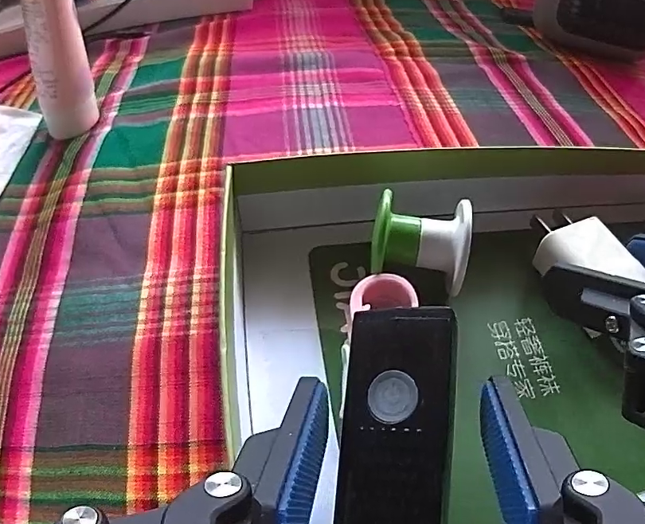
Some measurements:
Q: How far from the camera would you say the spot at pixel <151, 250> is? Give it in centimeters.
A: 19.1 cm
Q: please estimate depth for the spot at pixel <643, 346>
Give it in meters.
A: 0.087 m
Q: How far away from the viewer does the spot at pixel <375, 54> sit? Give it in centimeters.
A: 30.5 cm
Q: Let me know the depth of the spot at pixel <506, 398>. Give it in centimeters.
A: 10.1 cm
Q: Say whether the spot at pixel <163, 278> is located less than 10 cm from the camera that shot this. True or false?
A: False
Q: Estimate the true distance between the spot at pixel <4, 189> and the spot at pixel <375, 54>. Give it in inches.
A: 9.5 in
